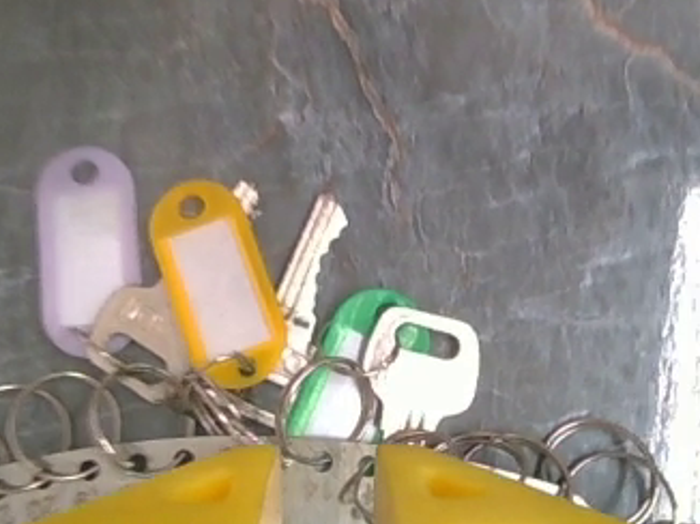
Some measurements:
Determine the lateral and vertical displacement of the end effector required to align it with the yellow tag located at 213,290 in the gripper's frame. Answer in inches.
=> To center the yellow tag located at 213,290 on the tool axis, the gripper moves 1.0 in to the left and 1.3 in down.
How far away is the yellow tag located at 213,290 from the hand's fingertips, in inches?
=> About 3.8 in.
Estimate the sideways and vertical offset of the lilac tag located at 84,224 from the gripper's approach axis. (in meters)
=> The sideways and vertical offset from the gripper's axis to the lilac tag located at 84,224 is 0.056 m to the left and 0.024 m down.
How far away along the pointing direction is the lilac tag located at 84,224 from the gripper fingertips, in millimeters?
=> Around 100 mm to go.
